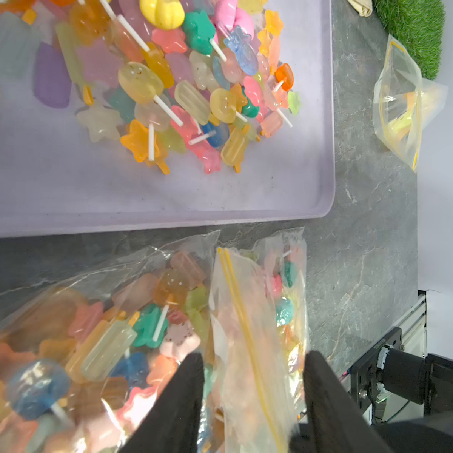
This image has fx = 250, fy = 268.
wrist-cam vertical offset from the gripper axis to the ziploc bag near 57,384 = down 3 centimeters
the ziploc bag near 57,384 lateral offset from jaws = left 9 centimeters
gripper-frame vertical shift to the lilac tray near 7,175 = up 5 centimeters
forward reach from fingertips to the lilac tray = 5 centimeters
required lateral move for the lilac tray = left
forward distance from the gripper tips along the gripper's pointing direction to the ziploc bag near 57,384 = 1 centimeter
